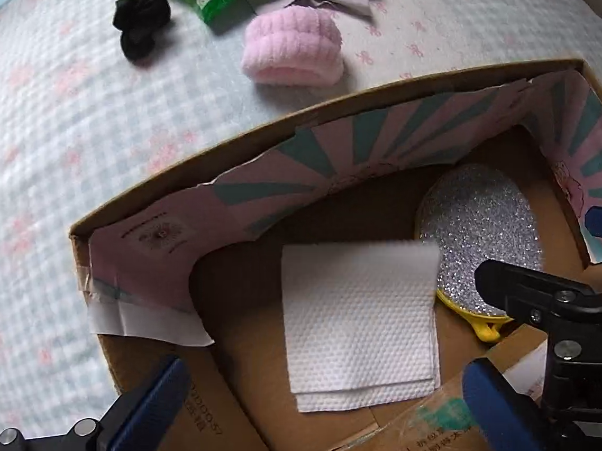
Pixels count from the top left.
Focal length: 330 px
What's the minimum gripper opening that fits around the white cloth at pixel [357, 304]?
(a) 207 mm
(b) 96 mm
Answer: (b)
